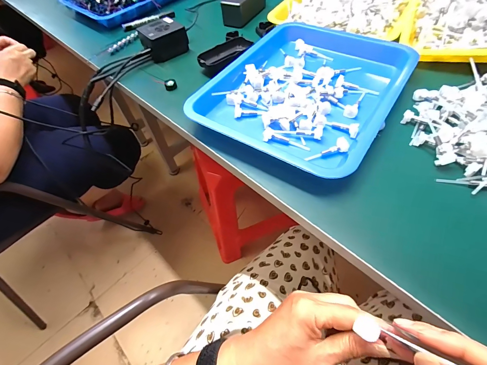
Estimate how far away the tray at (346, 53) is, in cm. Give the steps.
Edges: (194, 92), (358, 166)
Real size ≈ 29.0 cm
Size in pixels = √((358 − 194)² + (166 − 92)²) = 180 px
Focal length ≈ 260 px
Distance from the camera = focal length × real size / size in pixels = 260 × 29.0 / 180 = 41.9 cm
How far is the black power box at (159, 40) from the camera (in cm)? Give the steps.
Edges: (143, 47), (185, 29)
Real size ≈ 9.3 cm
Size in pixels = √((185 − 143)² + (47 − 29)²) = 46 px
Distance from the camera = focal length × real size / size in pixels = 260 × 9.3 / 46 = 52.6 cm
